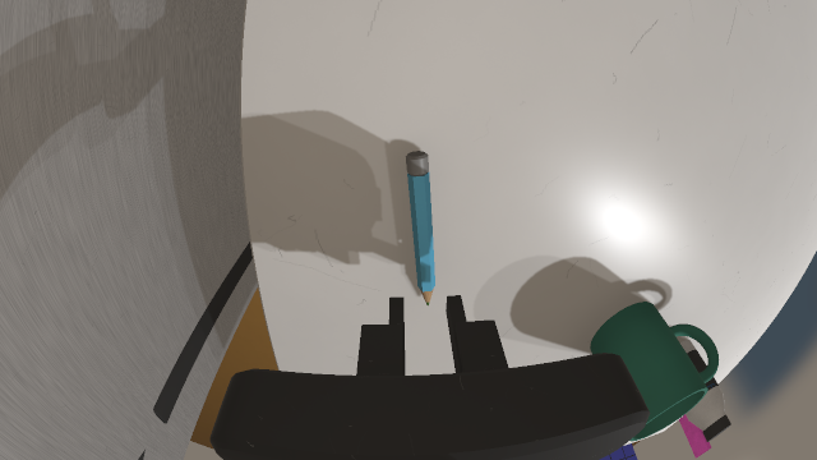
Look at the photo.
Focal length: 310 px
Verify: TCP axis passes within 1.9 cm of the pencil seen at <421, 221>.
no
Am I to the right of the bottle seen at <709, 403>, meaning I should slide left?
no
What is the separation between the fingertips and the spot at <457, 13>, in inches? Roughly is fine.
The spot at <457, 13> is 5 in away.
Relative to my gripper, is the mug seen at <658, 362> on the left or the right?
The answer is right.
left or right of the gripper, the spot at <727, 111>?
That's right.
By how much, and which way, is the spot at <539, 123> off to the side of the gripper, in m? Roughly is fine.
It comes to 0.05 m to the right.
